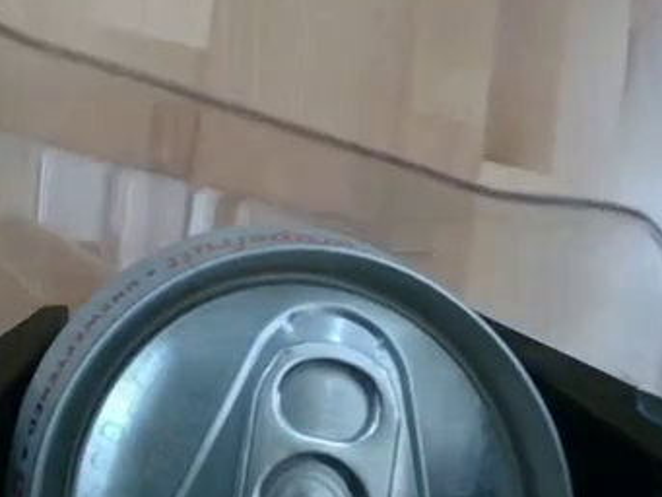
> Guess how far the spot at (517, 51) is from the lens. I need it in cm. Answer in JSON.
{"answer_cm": 32.7}
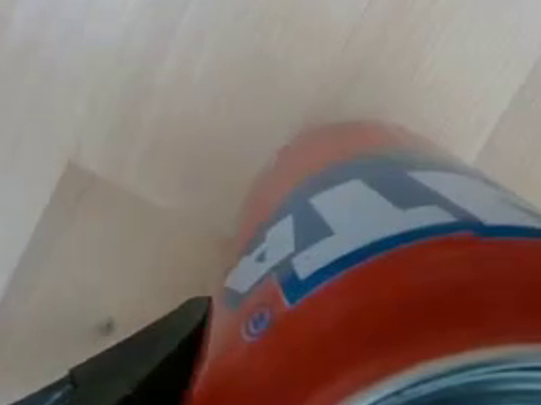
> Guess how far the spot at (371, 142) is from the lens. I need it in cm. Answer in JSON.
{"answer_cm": 14.7}
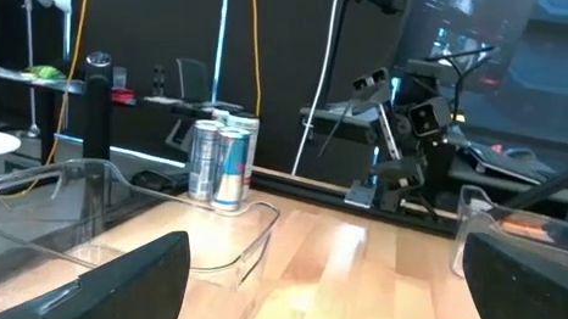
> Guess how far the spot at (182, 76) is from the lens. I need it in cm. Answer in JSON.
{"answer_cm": 276.3}
